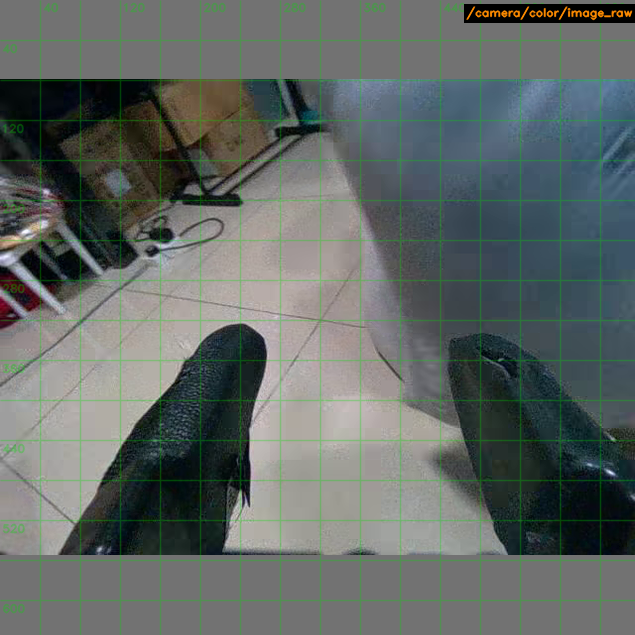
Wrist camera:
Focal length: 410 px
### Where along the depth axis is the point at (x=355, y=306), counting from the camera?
93.8 cm

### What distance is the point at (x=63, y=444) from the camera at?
91.1 cm

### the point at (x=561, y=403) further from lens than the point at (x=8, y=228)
no

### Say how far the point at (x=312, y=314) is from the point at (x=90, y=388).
59.8 cm

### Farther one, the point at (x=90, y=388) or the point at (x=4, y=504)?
the point at (x=90, y=388)

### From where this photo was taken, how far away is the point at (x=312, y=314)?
96.3 cm

